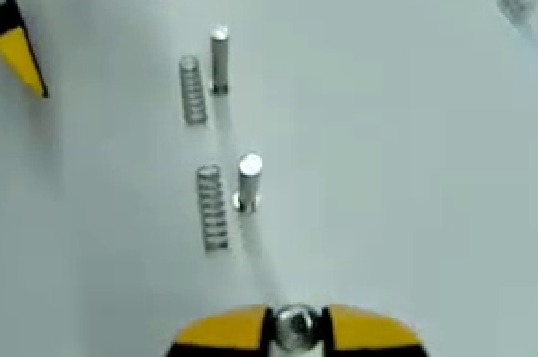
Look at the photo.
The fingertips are four inches off the table.
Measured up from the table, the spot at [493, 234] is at zero inches.
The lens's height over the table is nine inches.
